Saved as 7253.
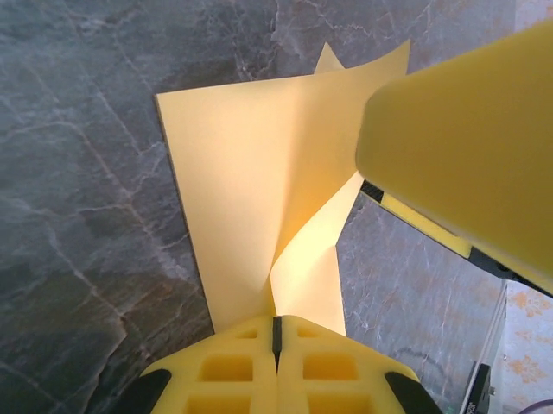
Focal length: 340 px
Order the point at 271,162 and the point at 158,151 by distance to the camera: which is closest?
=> point at 158,151
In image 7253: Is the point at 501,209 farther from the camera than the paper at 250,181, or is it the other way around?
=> paper at 250,181
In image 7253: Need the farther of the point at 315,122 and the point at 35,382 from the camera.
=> point at 315,122
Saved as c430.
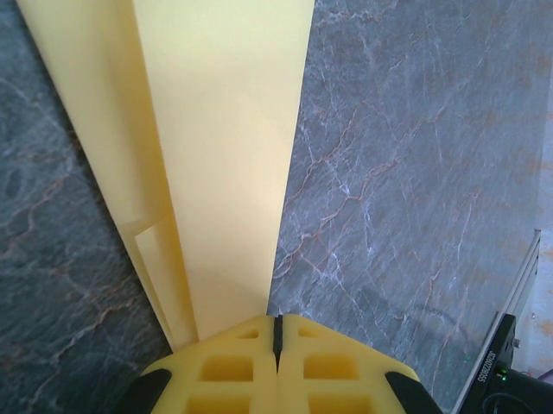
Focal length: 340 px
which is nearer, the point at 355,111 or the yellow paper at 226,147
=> yellow paper at 226,147
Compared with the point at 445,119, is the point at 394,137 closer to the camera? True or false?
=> true
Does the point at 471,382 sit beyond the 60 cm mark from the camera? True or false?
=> false
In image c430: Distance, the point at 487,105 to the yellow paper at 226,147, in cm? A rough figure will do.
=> 23
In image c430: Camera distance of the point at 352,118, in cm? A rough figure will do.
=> 11
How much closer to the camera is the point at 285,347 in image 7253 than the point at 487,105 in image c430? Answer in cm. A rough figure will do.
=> 16
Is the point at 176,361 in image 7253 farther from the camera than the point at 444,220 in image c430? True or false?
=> false
